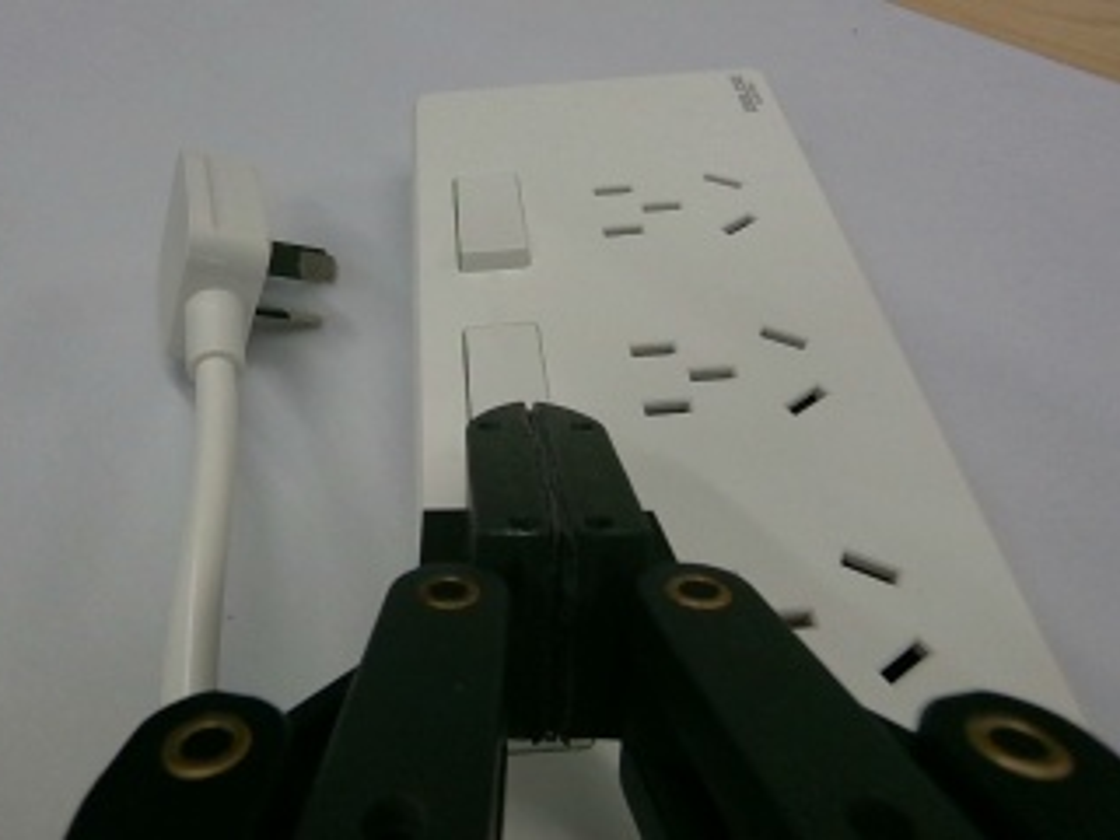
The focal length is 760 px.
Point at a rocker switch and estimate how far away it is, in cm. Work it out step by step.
Location: (505, 365)
Edges: (466, 372), (539, 362)
Size in the image = √((539 - 466)² + (372 - 362)²) = 74 px
True size ≈ 1.3 cm
Depth = focal length × true size / size in the image = 760 × 1.3 / 74 = 13.4 cm
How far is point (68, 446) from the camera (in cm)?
16.1
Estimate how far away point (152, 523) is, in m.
0.149
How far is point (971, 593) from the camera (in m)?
0.106
